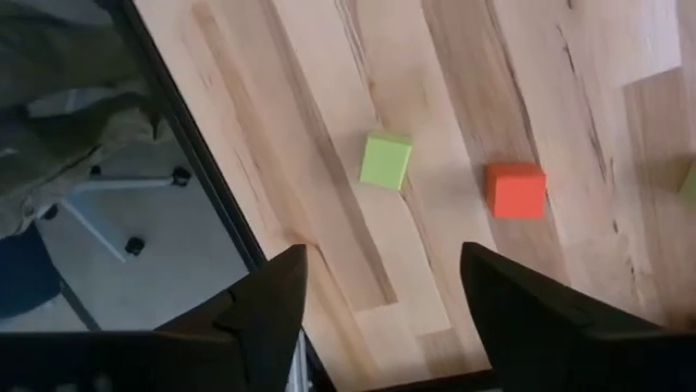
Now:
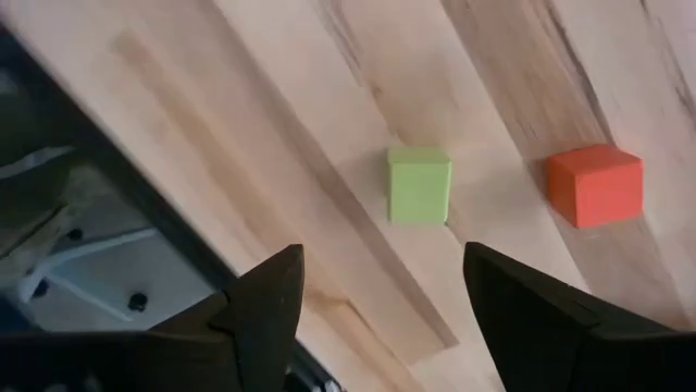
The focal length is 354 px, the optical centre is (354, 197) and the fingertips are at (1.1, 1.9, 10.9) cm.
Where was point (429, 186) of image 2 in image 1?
[392, 161]
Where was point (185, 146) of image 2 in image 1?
[224, 93]
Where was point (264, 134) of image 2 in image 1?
[284, 98]
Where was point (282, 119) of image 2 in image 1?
[299, 90]
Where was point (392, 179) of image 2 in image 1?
[365, 149]
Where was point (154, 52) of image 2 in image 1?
[219, 20]
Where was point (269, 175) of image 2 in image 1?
[280, 129]
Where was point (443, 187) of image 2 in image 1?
[401, 164]
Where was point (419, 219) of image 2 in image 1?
[379, 185]
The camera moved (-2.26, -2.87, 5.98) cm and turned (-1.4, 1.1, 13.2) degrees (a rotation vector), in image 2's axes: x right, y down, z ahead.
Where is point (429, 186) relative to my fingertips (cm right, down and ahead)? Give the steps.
In image 1: (392, 161)
Lens distortion: small
Corrected for the turn = (392, 161) rotated by (1.4, -1.1, -13.2) degrees = (375, 145)
Shift in x = 375 - 429 = -54 px
Pixels from centre = 375 - 354 = 21 px
Depth = (focal length * move right - pixels from centre * move ahead) / shift = (354 * (-2.26) - 21 * 5.98) / (-54) = (-800.04 - 125.58) / (-54) = -925.62 / (-54) = 17.1 cm
Right of the camera = (x - centre x) * depth / focal length = (429 - 354) * 17.1 / 354 = 3.6 cm
Down from the camera = (y - centre y) * depth / focal length = (186 - 197) * 17.1 / 354 = -0.5 cm
From the fingertips = (right, down, depth) - fingertips = (3.6, -0.5, 17.1) - (1.1, 1.9, 10.9) = (2.5, -2.4, 6.2) cm
Would the fingertips close on that exact spot? no
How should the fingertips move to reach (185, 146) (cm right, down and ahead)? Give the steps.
In image 1: (224, 93)
Lens distortion: small
Corrected for the turn = (224, 93) rotated by (1.4, -1.1, -13.2) degrees = (194, 117)
Shift in y = 117 - 146 = -29 px
Pixels from centre = 117 - 197 = -80 px
Depth = (focal length * move down - pixels from centre * move ahead) / shift = (354 * (-2.87) - (-80) * 5.98) / (-29) = (-1015.98 - (-478.4)) / (-29) = -537.58 / (-29) = 18.5 cm
Right of the camera = (x - centre x) * depth / focal length = (185 - 354) * 18.5 / 354 = -8.8 cm
Down from the camera = (y - centre y) * depth / focal length = (146 - 197) * 18.5 / 354 = -2.7 cm
From the fingertips = (right, down, depth) - fingertips = (-8.8, -2.7, 18.5) - (1.1, 1.9, 10.9) = (-9.9, -4.6, 7.6) cm
Would the fingertips close on that exact spot? no
